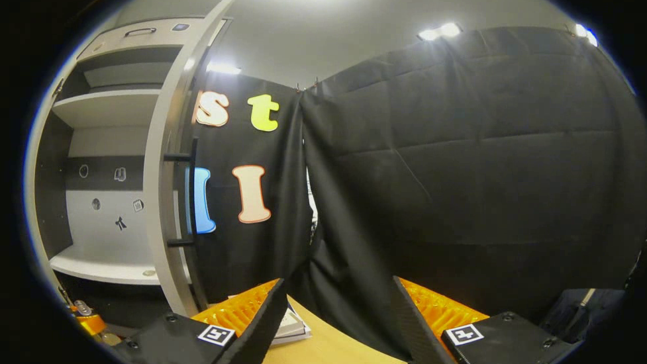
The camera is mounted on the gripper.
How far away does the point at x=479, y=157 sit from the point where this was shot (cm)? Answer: 51.6 cm
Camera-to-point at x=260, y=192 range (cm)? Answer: 107.3 cm
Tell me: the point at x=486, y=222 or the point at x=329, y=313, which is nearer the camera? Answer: the point at x=486, y=222
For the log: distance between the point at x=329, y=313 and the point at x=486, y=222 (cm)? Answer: 102.6 cm
